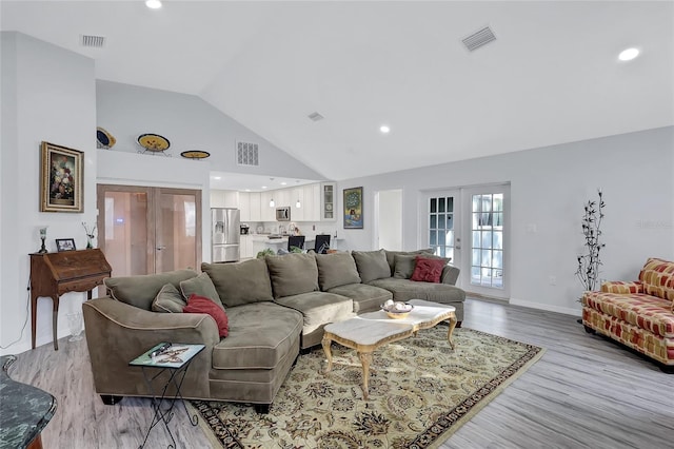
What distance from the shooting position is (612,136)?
410 cm

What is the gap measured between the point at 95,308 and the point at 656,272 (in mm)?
5214

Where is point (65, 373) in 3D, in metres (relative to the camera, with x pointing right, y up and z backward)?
(-2.36, -1.30, -2.81)

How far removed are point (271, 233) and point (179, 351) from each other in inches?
324

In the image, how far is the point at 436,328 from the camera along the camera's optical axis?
3.89 m

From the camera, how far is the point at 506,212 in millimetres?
5211

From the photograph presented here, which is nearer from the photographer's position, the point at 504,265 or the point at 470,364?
the point at 470,364

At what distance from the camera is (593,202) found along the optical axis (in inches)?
167

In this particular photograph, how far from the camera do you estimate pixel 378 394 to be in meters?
2.42

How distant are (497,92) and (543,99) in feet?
1.75

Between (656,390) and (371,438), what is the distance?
2323mm

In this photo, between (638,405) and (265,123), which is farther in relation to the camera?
(265,123)

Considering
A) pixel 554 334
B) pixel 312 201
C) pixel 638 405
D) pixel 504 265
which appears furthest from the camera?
pixel 312 201

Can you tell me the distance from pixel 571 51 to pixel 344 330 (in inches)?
135

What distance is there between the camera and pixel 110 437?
6.46 feet

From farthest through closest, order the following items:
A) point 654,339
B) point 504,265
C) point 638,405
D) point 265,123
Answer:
point 265,123, point 504,265, point 654,339, point 638,405

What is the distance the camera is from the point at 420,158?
597 centimetres

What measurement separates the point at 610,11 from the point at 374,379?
3670 mm

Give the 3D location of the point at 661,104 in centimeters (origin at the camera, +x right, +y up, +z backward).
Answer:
(355, 131, -353)

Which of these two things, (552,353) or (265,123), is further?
(265,123)

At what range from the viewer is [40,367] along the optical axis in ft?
9.63

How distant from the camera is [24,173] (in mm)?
3336

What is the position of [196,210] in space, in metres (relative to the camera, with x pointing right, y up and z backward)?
(-2.53, 0.26, -5.80)
